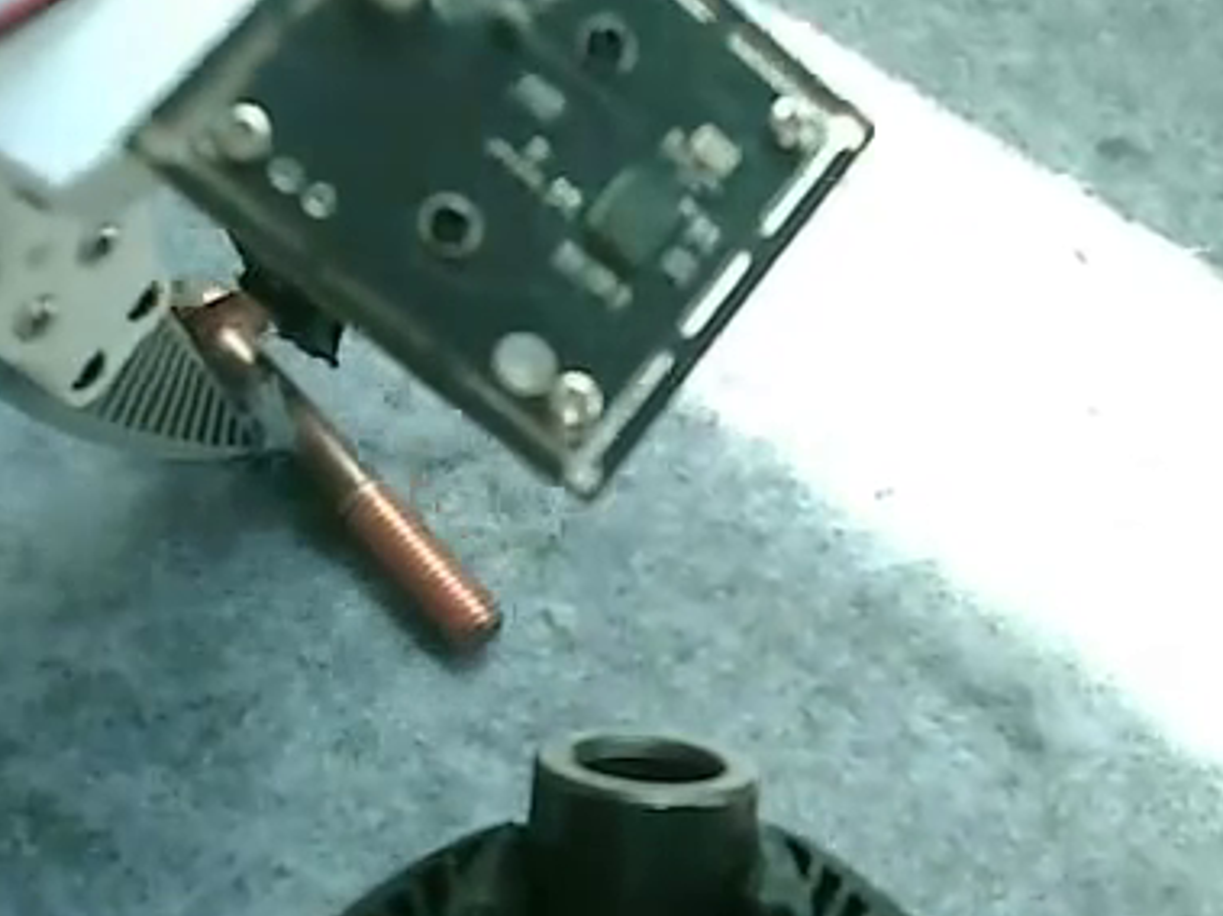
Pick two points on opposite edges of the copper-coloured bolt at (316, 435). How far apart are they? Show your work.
True span ≈ 6.7 cm
Endpoints: (201, 292), (481, 642)
Apparent span = √((481 − 201)² + (642 − 292)²) = 448 px
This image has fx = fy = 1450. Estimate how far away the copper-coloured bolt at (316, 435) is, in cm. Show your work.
Distance = focal length × true span ÷ apparent span = 1450 × 6.7 ÷ 448 = 21.7 cm
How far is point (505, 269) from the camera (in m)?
0.128
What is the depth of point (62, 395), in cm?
17.6
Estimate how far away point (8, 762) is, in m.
0.203
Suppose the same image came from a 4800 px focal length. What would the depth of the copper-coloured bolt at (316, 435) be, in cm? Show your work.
Distance = focal length × true span ÷ apparent span = 4800 × 6.7 ÷ 448 = 71.8 cm
